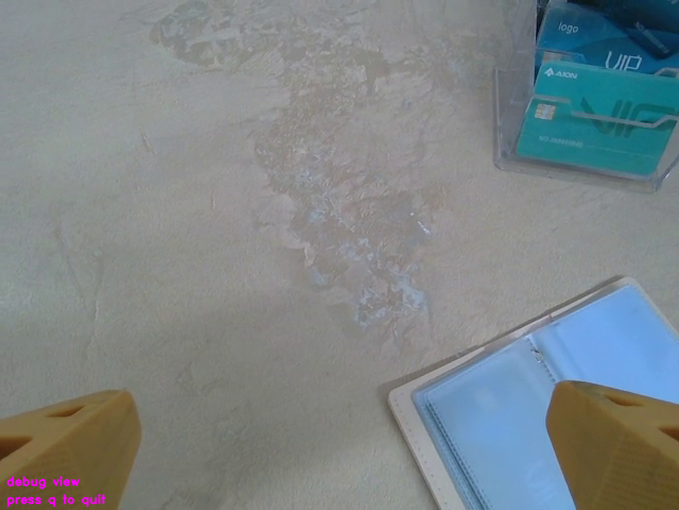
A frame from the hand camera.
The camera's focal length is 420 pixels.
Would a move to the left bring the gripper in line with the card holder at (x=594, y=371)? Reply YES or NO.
NO
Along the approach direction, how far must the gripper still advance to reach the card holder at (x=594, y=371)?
3.7in
